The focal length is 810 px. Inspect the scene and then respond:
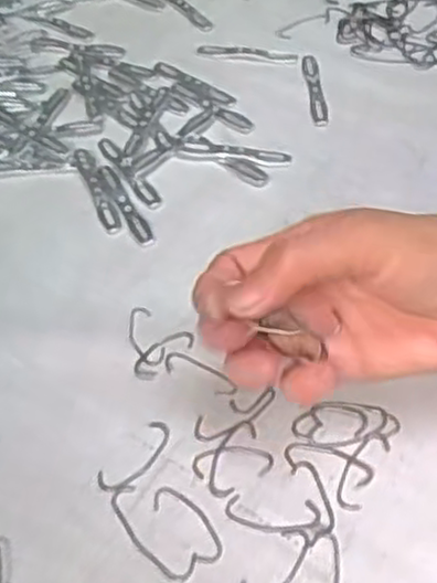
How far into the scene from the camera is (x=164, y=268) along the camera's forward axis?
442mm

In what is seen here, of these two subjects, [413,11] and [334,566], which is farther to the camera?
[413,11]

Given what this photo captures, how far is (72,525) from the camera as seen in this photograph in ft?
1.181

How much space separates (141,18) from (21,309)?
26.4 centimetres

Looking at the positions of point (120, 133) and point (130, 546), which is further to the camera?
point (120, 133)

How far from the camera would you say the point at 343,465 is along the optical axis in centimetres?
36.0

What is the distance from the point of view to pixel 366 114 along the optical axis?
50.1cm

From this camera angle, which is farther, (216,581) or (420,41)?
(420,41)

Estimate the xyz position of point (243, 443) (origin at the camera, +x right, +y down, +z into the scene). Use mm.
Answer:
(12, 68, 373)

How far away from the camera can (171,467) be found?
1.215 feet

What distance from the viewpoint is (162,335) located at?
0.412 m

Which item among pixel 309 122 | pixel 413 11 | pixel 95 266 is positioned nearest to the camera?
pixel 95 266

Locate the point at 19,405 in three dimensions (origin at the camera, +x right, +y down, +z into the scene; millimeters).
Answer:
(-93, 53, 400)

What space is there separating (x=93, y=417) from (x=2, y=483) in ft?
0.153

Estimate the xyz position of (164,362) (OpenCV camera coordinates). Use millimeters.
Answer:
(-25, 34, 402)

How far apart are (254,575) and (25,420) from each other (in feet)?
0.431

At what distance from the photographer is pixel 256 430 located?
1.235 feet

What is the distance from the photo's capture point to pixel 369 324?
0.319m

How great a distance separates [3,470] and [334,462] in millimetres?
148

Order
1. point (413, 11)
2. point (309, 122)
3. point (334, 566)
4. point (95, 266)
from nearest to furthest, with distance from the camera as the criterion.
point (334, 566)
point (95, 266)
point (309, 122)
point (413, 11)

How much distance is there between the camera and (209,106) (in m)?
0.519

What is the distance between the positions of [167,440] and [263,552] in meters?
0.068

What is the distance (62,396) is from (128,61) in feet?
0.859
